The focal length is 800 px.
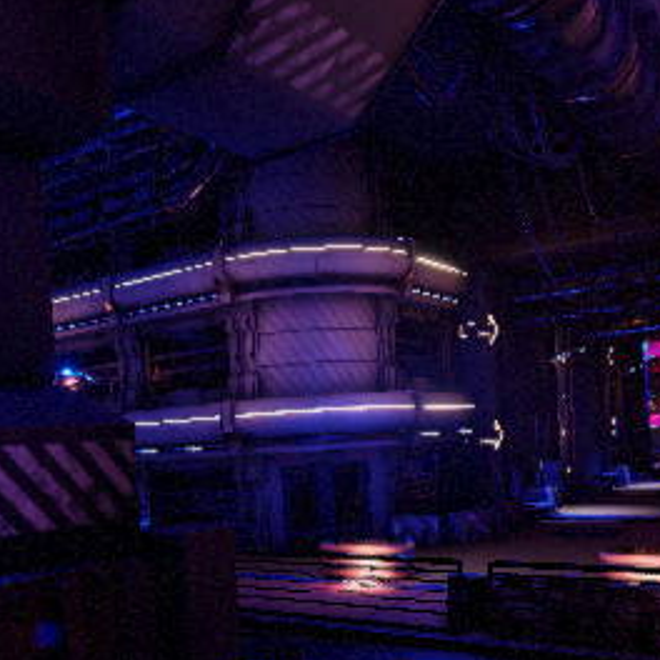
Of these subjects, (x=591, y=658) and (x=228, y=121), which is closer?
(x=228, y=121)

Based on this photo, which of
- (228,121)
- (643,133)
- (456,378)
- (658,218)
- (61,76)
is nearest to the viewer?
(61,76)

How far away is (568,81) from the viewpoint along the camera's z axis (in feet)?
61.9

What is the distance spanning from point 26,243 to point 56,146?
895 mm

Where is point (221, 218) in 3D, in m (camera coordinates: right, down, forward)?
(-3.57, -3.33, 26.02)

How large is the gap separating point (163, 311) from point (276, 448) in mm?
6142

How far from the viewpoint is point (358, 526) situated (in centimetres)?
2497

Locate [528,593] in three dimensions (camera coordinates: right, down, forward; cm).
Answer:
(327, 445, 1336)

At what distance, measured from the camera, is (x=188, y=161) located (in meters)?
22.8

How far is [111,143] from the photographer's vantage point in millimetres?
17574

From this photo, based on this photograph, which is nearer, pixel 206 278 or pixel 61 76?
pixel 61 76

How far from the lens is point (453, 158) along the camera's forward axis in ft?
98.0

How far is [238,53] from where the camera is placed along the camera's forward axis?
8.91 m

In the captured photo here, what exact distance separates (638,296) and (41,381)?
2901 cm

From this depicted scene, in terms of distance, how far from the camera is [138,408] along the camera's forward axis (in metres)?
27.1

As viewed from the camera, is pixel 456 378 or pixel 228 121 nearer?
pixel 228 121

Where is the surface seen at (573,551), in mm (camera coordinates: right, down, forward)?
(6366, 5997, 21648)

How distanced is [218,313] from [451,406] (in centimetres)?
856

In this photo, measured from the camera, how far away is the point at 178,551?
6296 millimetres

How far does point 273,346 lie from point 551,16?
11.9 m

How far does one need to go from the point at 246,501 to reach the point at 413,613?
10.6m

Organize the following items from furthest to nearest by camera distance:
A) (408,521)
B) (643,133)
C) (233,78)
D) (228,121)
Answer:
(408,521), (643,133), (228,121), (233,78)

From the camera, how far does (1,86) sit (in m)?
6.18
